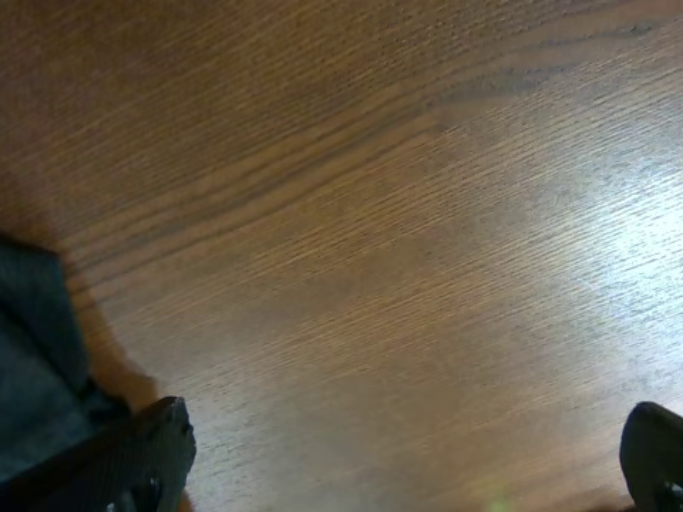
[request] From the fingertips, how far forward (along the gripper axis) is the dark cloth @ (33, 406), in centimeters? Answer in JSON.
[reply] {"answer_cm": 12.9}
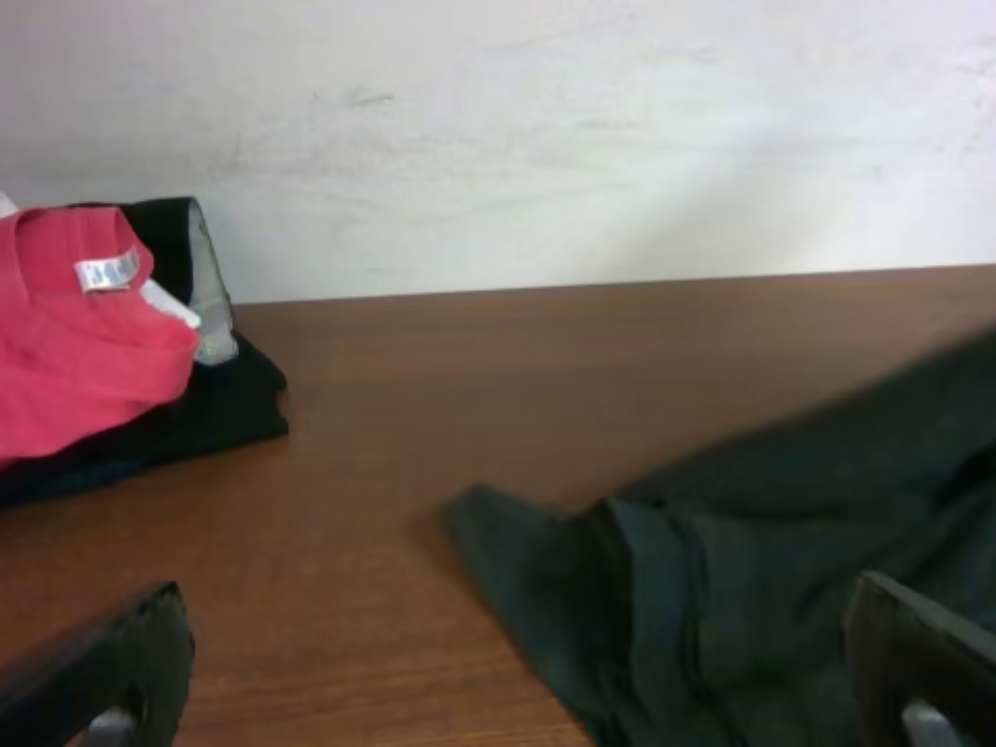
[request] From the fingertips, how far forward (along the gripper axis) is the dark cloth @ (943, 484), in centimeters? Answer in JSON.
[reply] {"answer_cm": 24.6}
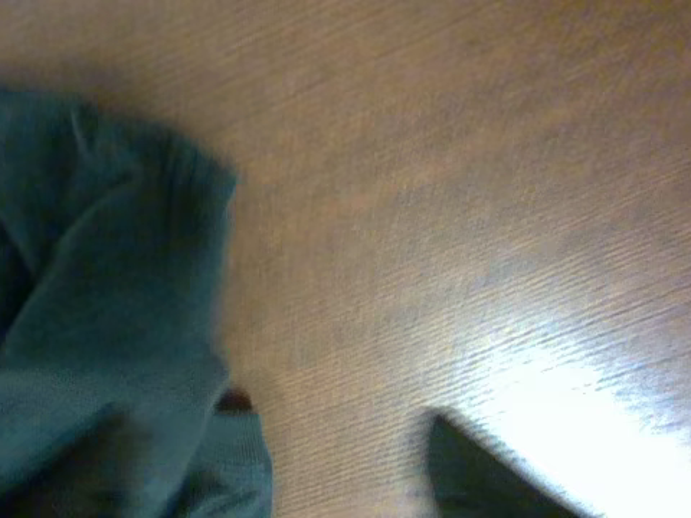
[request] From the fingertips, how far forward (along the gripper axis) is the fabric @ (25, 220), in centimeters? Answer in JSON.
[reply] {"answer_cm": 10.2}
